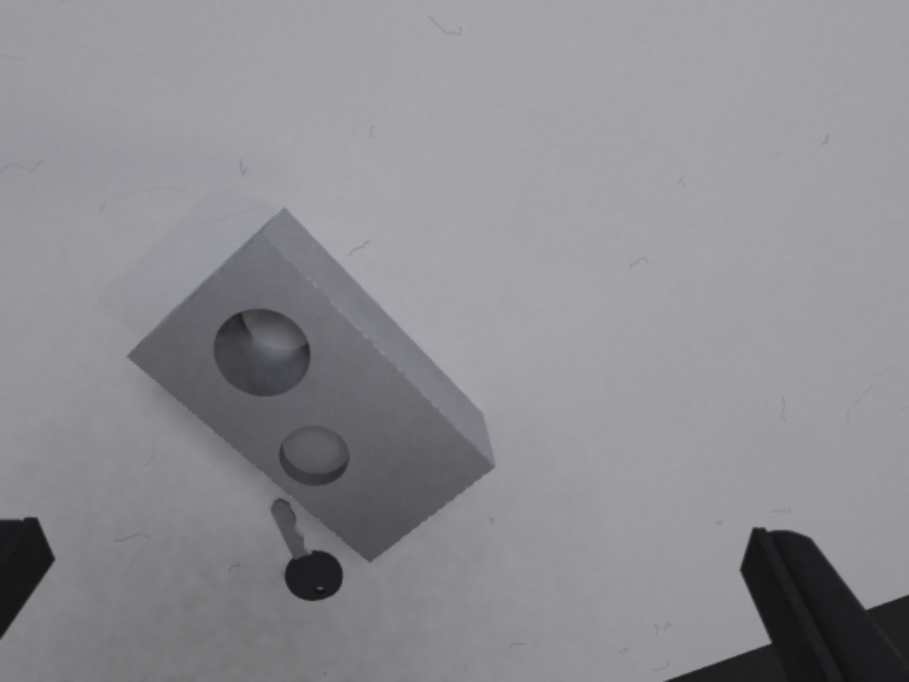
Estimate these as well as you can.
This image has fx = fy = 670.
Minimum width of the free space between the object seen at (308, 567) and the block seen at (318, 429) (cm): 2.6
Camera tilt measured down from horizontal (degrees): 68
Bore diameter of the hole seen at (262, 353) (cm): 3.0
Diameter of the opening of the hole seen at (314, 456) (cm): 2.3
